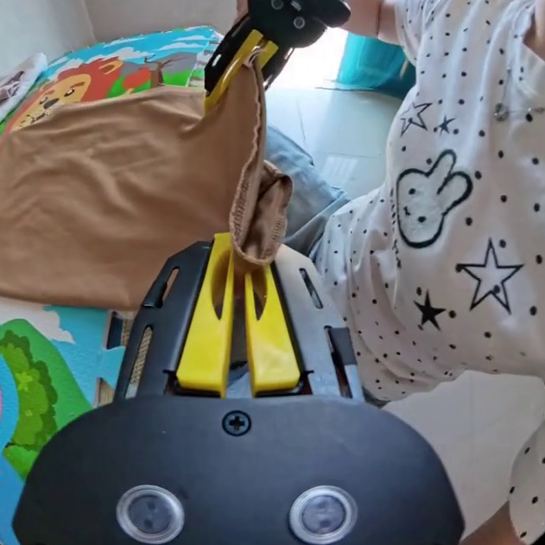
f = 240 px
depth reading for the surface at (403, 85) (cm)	159
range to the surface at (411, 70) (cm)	145
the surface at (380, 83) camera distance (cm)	159
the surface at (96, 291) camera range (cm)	24
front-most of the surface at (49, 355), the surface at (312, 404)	surface at (312, 404)
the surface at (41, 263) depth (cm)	23
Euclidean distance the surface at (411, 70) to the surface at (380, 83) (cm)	33
